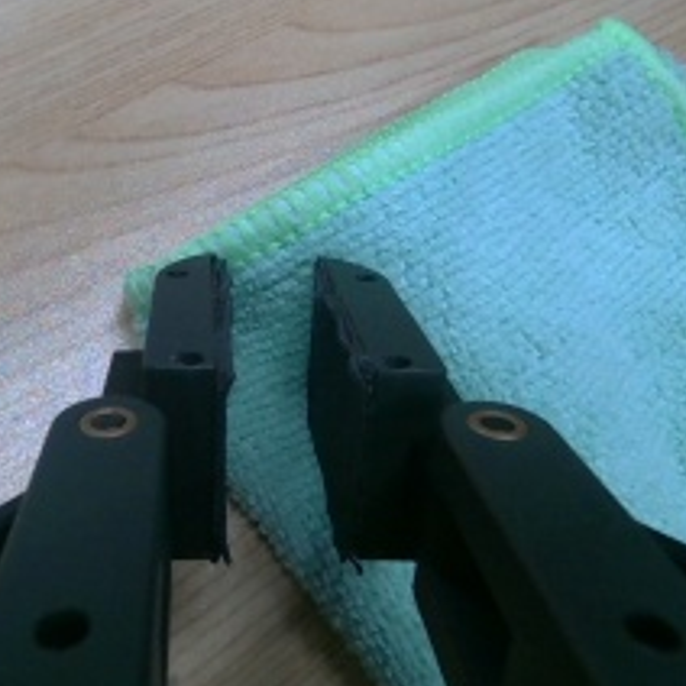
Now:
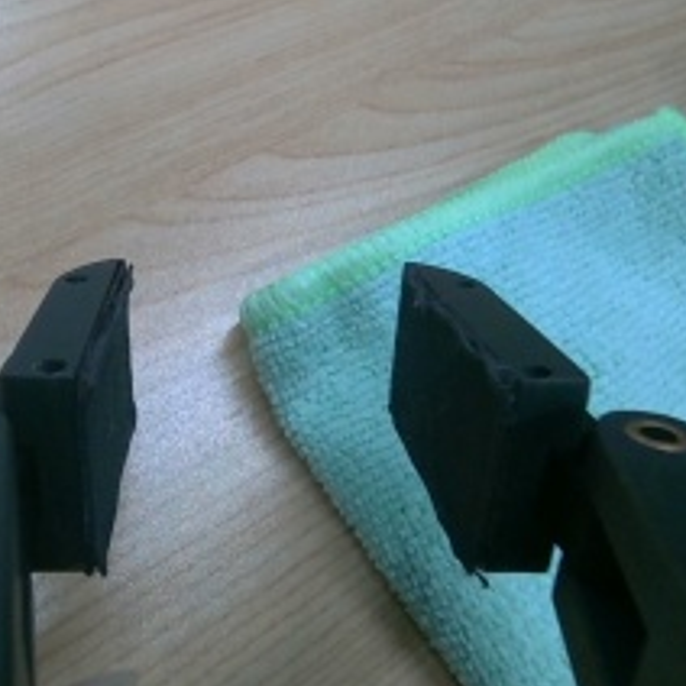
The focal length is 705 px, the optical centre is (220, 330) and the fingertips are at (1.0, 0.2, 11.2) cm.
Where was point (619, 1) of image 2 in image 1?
out of view
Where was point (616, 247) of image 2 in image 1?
[564, 187]
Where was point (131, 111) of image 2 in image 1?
[14, 39]
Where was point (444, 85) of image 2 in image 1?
out of view
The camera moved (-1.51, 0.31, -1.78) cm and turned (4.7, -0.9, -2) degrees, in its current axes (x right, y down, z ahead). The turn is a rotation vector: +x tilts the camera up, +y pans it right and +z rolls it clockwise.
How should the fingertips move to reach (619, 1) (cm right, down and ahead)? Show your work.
Same point in image 1: out of view, so can't triangulate
Depth ≈ 20.3 cm
Right of the camera ≈ 11.6 cm
Down from the camera ≈ -9.6 cm
From the fingertips = (right, down, depth) − fingertips = (11.6, -9.6, 20.3) − (1.0, 0.2, 11.2) = (10.6, -9.8, 9.1) cm
Between the fingers? no
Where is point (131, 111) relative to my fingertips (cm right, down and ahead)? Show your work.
Same point in image 1: (14, 39)
Lens distortion: small
Corrected for the turn = (14, 39) rotated by (-4.7, 0.9, 2) degrees = (41, 99)
Disparity in x = 41 − 131 = -90 px
Pixels from centre = 41 − 220 = -179 px
Depth = (focal length × move right − pixels from centre × move ahead) ÷ disparity = (705 × (-1.51) − (-179) × (-1.78)) ÷ (-90) = (-1064.55 − 318.62) ÷ (-90) = -1383.17 ÷ (-90) = 15.4 cm
Right of the camera = (x − centre x) × depth ÷ focal length = (131 − 220) × 15.4 ÷ 705 = -1.9 cm
Down from the camera = (y − centre y) × depth ÷ focal length = (111 − 330) × 15.4 ÷ 705 = -4.8 cm
From the fingertips = (right, down, depth) − fingertips = (-1.9, -4.8, 15.4) − (1.0, 0.2, 11.2) = (-2.9, -5.0, 4.2) cm
Between the fingers? no
